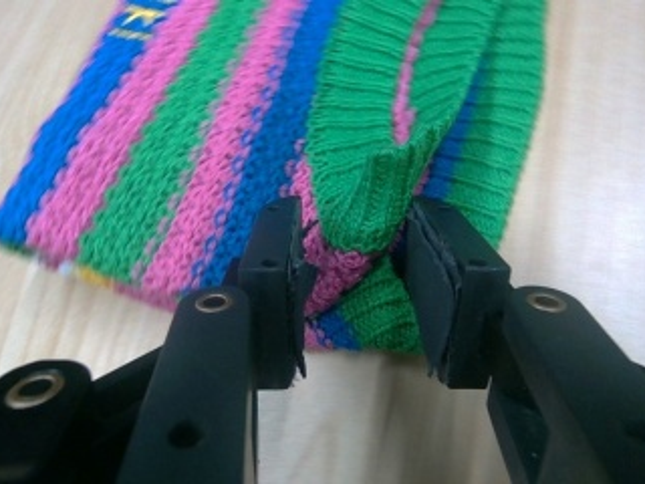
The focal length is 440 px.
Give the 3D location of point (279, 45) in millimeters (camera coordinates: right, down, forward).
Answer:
(-14, -62, 138)

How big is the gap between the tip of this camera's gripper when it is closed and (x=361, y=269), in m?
0.013

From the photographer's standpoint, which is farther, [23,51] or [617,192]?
[23,51]

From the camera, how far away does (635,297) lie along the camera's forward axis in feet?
0.320

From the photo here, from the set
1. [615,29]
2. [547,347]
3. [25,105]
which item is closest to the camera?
[547,347]

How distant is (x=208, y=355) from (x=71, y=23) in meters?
0.204

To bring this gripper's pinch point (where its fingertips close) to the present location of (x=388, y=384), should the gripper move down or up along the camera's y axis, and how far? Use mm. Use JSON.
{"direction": "down", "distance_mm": 32}

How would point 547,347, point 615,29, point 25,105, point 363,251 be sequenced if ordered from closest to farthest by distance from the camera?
1. point 547,347
2. point 363,251
3. point 615,29
4. point 25,105

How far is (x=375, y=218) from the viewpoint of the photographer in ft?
0.328

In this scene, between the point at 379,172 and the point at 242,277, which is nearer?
the point at 242,277

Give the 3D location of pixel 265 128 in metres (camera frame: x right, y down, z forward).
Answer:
(-0.016, -0.032, 0.124)

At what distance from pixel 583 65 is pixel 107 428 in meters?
0.143

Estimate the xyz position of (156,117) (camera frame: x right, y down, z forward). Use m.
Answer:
(-0.053, -0.040, 0.139)

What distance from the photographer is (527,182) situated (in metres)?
0.114

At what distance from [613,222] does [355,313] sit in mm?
67

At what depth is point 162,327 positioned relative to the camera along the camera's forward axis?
0.125m

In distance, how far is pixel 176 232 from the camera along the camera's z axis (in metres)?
0.120

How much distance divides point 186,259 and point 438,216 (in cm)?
6.1

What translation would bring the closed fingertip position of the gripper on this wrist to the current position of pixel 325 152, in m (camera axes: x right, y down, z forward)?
(-0.010, -0.025, 0.001)

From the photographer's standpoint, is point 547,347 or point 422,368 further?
point 422,368

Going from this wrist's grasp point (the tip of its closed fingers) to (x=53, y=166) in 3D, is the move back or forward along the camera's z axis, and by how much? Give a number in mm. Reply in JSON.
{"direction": "forward", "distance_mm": 25}

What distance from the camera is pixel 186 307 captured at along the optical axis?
72 millimetres

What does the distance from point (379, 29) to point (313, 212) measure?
0.219 feet

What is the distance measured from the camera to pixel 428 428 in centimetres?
9.8

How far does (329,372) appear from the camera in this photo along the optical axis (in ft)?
0.358

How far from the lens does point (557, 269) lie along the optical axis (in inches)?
4.09

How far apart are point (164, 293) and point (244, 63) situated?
0.249 ft
